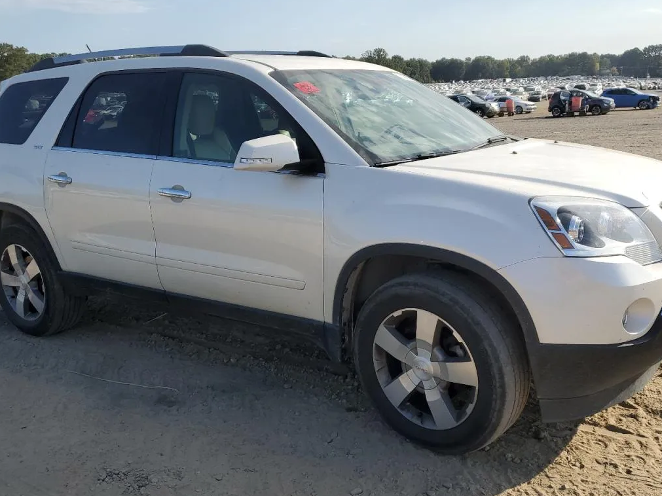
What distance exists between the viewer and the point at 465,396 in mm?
3343

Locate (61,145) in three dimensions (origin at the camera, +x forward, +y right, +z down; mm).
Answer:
(4728, -1850, -705)

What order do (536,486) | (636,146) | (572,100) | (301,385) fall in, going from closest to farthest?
(536,486) → (301,385) → (636,146) → (572,100)

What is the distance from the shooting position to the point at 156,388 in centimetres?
427

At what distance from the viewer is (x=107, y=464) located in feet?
11.2

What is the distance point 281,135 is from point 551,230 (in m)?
1.43

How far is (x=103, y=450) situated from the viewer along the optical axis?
11.7ft

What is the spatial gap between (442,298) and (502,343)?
1.07ft

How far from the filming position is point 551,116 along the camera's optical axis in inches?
1500

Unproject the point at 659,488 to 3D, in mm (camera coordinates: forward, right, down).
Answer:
(2982, 1443, 1058)

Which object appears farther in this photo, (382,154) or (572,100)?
(572,100)

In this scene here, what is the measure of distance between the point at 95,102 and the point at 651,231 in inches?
140

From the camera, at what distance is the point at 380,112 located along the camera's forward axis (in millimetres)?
3954

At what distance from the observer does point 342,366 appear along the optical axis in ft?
12.3

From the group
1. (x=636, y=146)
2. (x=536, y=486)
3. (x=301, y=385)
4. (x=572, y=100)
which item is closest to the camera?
(x=536, y=486)

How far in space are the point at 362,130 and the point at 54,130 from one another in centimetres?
238

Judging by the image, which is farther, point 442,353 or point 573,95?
point 573,95

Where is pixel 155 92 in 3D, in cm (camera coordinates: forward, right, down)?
(430, -110, -98)

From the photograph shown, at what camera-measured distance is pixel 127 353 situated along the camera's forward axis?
4.84 metres

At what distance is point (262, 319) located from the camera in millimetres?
3875

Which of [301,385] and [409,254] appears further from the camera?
[301,385]

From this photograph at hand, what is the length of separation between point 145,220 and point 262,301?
3.13ft

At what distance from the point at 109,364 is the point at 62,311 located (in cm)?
69
